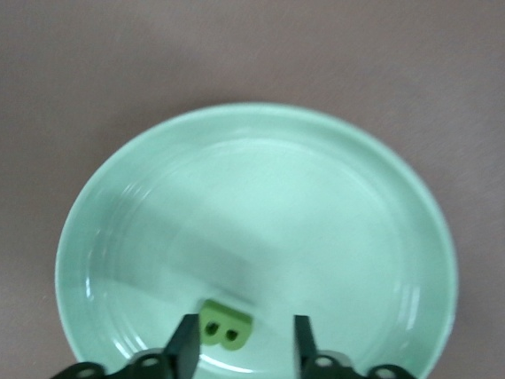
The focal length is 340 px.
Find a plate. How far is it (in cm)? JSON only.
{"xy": [255, 213], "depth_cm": 17.7}
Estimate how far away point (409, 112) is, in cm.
16.5
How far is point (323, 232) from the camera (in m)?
0.179
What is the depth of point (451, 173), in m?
0.174
